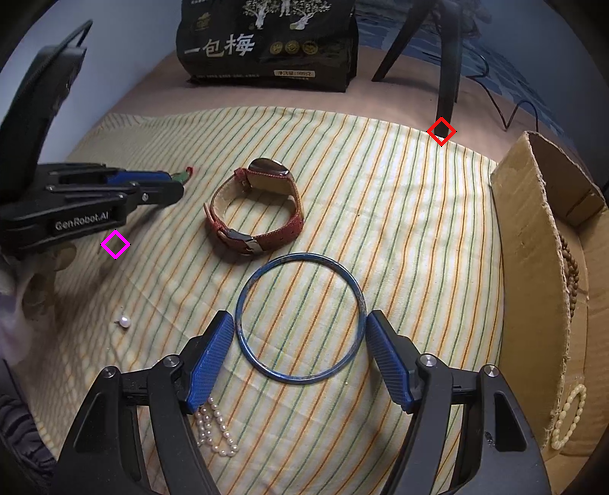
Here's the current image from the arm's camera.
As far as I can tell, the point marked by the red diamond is 177 millimeters from the camera.
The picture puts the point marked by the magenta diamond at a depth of 151 millimeters.
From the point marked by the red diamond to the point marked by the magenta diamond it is 315 millimeters.
